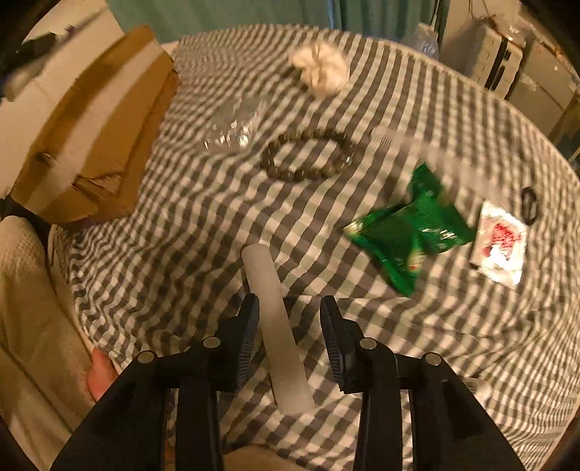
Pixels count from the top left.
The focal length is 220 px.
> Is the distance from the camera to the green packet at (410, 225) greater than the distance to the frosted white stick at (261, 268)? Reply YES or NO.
NO
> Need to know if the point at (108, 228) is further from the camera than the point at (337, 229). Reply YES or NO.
YES
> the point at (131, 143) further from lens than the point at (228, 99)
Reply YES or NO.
NO
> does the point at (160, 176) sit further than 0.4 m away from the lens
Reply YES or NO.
NO
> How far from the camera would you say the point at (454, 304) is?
It's roughly 0.128 m from the lens.
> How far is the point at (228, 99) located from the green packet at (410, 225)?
Estimated: 0.256 m.
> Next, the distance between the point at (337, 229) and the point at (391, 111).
Just about 0.151 m.
